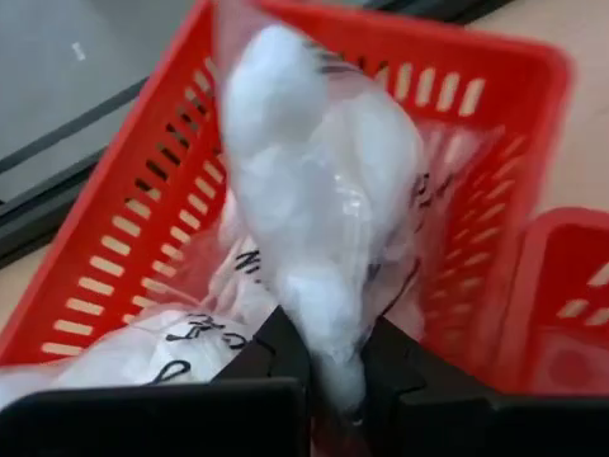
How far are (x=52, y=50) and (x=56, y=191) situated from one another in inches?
82.27

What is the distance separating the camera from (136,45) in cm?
165.9

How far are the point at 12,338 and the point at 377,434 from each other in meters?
0.10

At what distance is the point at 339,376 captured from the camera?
0.07 metres

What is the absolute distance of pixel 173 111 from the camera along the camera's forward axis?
0.13 metres

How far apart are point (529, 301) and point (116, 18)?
211.5 centimetres

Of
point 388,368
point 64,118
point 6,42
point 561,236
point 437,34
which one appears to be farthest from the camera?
point 6,42

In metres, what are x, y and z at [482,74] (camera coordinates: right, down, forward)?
(0.049, -0.042, 0.115)

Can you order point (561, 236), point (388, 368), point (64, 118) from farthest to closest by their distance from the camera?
1. point (64, 118)
2. point (561, 236)
3. point (388, 368)

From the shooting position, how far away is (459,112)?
12.6 centimetres

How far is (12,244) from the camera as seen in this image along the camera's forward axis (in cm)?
19.4

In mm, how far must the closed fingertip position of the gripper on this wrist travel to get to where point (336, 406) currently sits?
36

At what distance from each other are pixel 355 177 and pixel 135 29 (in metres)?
1.95

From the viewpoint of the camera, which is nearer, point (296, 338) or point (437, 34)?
point (296, 338)

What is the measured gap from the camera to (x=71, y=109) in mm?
1628

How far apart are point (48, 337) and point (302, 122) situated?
94 millimetres

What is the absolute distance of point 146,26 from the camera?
1.69m

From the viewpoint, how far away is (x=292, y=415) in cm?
3.5

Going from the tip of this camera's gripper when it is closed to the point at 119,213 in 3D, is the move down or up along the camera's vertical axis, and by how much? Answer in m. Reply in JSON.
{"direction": "up", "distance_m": 0.025}

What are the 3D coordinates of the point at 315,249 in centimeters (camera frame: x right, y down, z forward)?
(0.2, 0.4, 8.2)

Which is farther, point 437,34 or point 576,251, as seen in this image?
point 437,34

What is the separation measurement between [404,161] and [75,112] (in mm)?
1854

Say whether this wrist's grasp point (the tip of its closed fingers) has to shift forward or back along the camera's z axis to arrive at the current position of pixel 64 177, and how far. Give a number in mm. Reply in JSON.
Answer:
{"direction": "forward", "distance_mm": 80}

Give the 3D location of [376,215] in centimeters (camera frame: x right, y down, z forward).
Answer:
(1.5, -0.3, 8.5)

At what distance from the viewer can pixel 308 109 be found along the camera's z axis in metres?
0.09

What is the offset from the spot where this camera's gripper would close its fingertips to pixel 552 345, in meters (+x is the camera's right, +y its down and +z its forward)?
(0.070, 0.015, 0.017)
